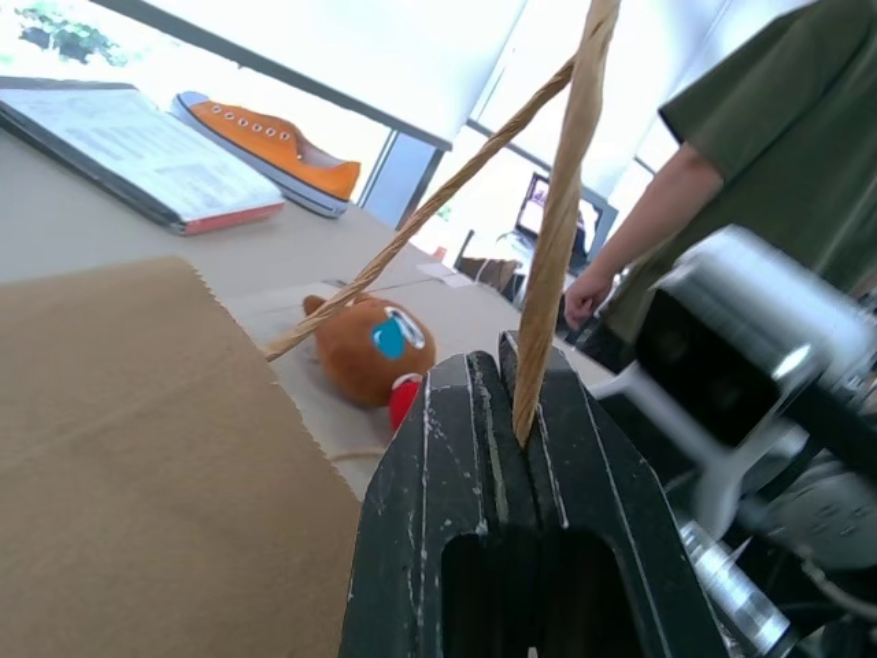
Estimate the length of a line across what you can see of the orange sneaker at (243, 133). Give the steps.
Actual span ≈ 24.9 cm
Edge pixels: (179, 95), (350, 196)
Span in pixels = √((350 - 179)² + (196 - 95)²) = 199 px
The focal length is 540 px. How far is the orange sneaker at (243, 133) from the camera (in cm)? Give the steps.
Distance from the camera = focal length · actual span / span in pixels = 540 · 24.9 / 199 = 67.6 cm
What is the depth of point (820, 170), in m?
0.861
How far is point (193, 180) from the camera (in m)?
0.476
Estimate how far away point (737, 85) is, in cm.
85.4
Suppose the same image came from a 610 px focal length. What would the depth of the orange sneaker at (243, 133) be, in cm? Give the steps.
Distance from the camera = focal length · actual span / span in pixels = 610 · 24.9 / 199 = 76.3 cm
